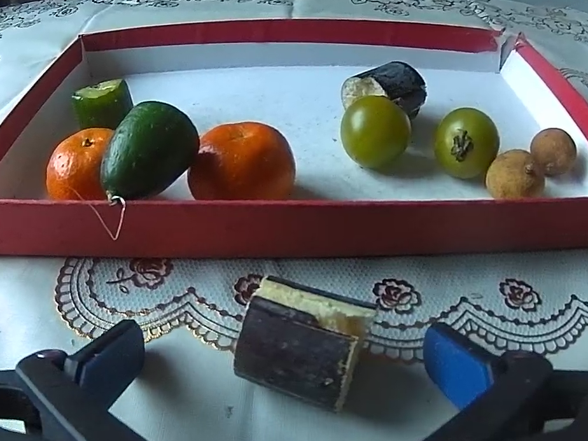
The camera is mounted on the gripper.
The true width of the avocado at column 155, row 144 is 30mm.
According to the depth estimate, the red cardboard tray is 310mm from the camera.
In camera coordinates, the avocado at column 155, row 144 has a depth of 168mm.
